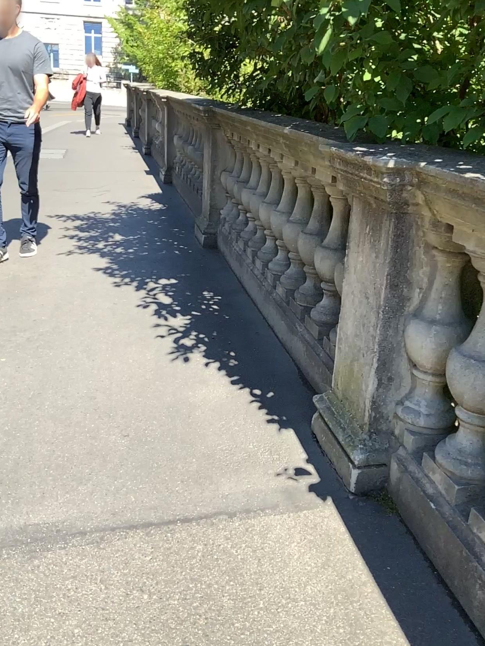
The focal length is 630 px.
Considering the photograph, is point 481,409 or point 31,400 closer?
point 481,409

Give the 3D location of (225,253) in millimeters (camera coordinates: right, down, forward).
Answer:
(-123, -513, 4619)

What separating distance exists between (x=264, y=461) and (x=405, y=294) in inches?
30.4

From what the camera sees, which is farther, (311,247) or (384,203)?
(311,247)

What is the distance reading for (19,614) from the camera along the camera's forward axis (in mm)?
1576

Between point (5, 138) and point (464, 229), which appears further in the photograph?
point (5, 138)

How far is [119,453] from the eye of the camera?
2231 mm

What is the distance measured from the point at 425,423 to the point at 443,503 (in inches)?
11.4

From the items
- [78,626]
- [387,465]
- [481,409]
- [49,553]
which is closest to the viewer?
[78,626]

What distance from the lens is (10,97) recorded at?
4.08m

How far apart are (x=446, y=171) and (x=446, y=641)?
1.13 meters

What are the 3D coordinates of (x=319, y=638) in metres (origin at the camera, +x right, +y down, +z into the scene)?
(0.19, 0.76, 1.52)

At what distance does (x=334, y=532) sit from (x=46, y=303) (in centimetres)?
233

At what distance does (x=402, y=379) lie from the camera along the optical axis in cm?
196

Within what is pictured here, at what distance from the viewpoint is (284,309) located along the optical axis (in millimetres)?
3134

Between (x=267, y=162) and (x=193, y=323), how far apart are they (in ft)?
3.34

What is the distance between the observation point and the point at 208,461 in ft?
7.20

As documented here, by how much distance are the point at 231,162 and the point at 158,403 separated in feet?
7.73

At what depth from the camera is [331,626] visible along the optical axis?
1.56m

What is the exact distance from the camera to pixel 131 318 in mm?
3436

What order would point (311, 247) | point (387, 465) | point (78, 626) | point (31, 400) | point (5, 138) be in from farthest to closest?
point (5, 138) → point (311, 247) → point (31, 400) → point (387, 465) → point (78, 626)

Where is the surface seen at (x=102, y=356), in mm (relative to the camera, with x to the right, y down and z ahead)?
(-665, 158, 2977)

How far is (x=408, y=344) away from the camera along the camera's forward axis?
1.93 meters
